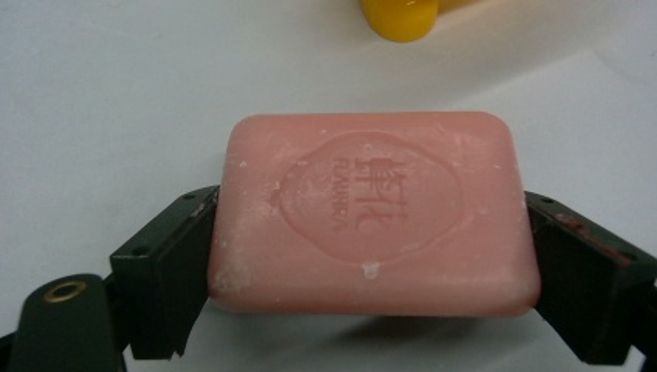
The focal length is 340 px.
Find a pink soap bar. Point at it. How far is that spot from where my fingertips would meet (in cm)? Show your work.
Where the fingertips would meet: at (359, 205), depth ≈ 11.2 cm
Pink soap bar: at (372, 220), depth ≈ 7.4 cm
Forward = object depth - fingertip depth = 7.4 - 11.2 = -3.8 cm
Right of the fingertips ≈ -0.1 cm
Down from the fingertips ≈ 0.1 cm
Straight-line distance = √(forward² + right² + down²) = √((-3.8)² + (-0.1)² + 0.1²) = 3.8 cm
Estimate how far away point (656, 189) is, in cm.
10.5
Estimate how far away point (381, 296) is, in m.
0.069
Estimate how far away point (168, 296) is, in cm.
6.5
